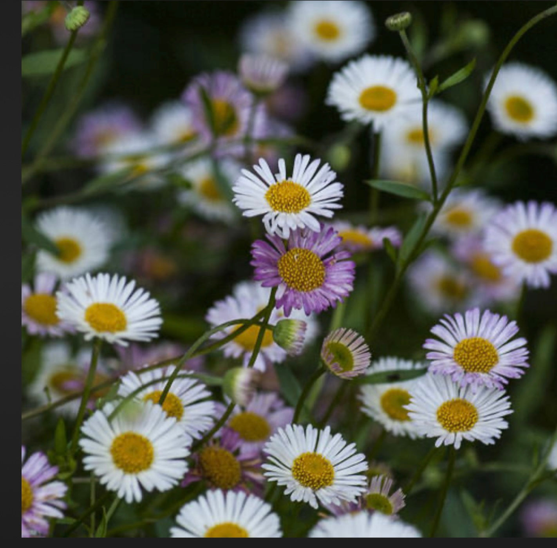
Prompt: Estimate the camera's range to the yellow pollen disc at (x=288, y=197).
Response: 12.3in.

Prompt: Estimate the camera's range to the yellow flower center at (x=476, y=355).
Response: 12.5in.

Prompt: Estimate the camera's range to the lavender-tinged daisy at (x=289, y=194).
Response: 12.3in.

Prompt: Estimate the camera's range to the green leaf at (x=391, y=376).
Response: 13.6in.

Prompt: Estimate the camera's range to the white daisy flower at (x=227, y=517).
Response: 11.8in.

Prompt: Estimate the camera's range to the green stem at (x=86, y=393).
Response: 12.6in.

